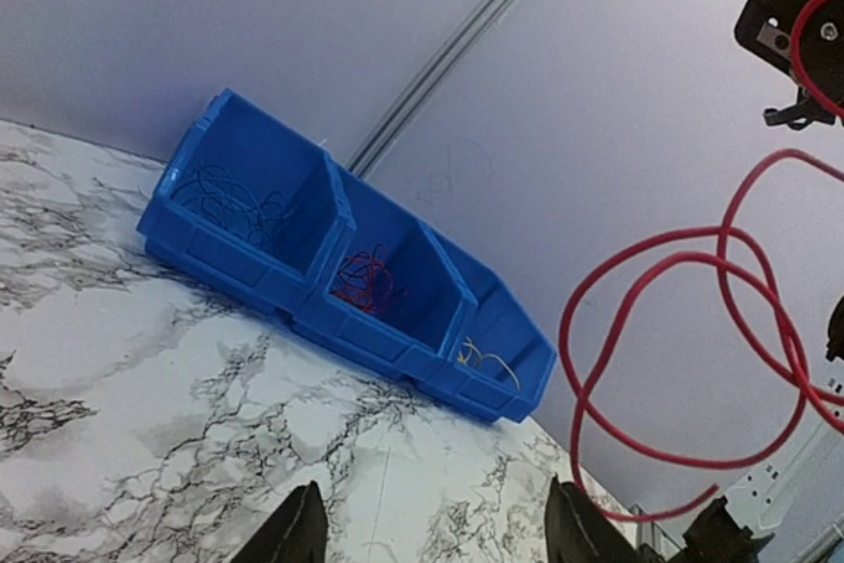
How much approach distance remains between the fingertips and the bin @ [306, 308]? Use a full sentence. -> The remaining forward travel before the fingers are even with the bin @ [306, 308] is 28.9 centimetres.
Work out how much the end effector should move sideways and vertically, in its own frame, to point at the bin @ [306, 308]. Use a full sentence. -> To line the gripper up with the bin @ [306, 308] in its own frame, it should move 10.8 centimetres left and 12.7 centimetres down.
